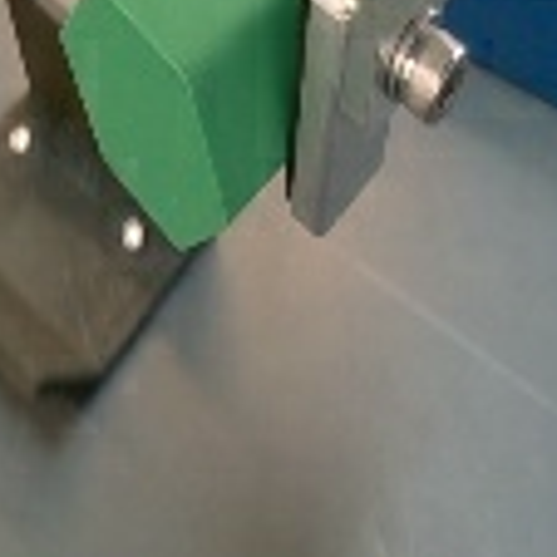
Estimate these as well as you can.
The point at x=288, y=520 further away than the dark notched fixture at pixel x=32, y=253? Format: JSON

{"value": false}

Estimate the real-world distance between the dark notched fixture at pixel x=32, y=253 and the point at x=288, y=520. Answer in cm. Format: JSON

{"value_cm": 14.4}

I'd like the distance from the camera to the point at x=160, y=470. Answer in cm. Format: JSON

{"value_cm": 30.0}

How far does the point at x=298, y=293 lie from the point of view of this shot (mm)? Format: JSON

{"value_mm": 336}

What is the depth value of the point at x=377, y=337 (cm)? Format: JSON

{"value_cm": 32.6}

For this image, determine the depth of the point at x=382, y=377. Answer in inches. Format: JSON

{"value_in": 12.5}

